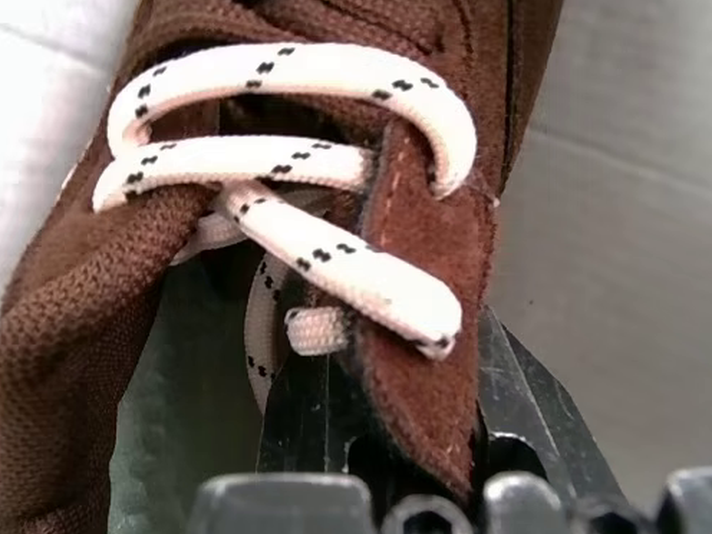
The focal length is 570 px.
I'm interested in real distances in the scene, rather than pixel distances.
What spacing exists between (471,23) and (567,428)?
52mm

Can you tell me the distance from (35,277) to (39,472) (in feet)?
0.076

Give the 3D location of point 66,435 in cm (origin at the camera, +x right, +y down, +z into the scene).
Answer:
(-3.3, 2.0, 6.5)

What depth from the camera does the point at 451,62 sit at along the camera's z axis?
0.235ft

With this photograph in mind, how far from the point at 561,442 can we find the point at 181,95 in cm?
5.5

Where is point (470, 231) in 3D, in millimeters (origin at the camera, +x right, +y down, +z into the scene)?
(13, -4, 64)

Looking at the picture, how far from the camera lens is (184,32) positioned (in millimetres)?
65

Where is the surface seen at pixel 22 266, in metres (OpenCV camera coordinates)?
(-0.040, 0.000, 0.067)

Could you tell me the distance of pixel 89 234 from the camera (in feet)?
0.202

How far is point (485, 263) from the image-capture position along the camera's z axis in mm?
67

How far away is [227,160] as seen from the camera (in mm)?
57

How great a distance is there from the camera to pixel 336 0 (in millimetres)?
64

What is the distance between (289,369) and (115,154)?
0.107 feet

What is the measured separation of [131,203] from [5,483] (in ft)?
0.121

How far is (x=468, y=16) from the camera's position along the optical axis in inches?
2.92

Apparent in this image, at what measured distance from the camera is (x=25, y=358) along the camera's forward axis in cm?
5.7

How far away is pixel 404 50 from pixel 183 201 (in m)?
0.030

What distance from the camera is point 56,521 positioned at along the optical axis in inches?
2.71
